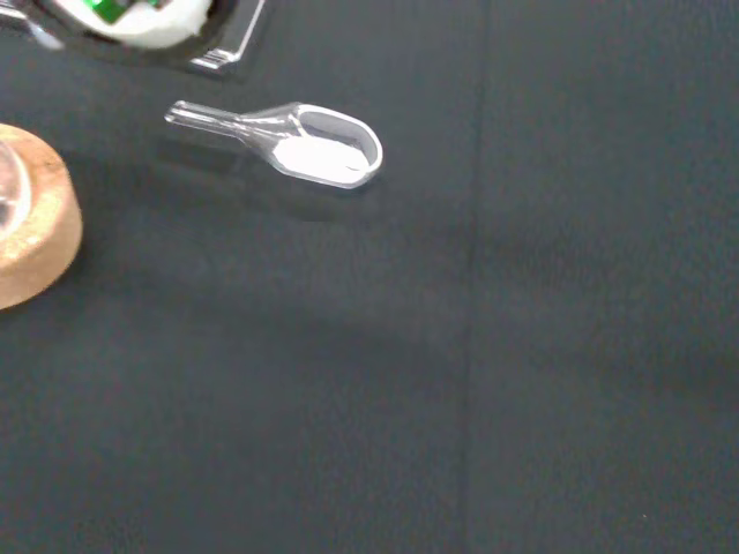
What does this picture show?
A clear scoop-shaped container holding something white lies on a dark surface, with part of a tan roll of tape at the left and part of a round dark-rimmed object at the top left.
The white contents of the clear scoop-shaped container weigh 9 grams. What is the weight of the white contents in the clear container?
9 grams
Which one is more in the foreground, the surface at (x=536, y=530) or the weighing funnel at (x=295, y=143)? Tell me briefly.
The surface at (x=536, y=530), it seems.
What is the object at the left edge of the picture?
A roll of tan tape
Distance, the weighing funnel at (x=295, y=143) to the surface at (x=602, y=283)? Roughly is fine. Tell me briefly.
About 17 cm apart.
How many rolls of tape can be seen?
One
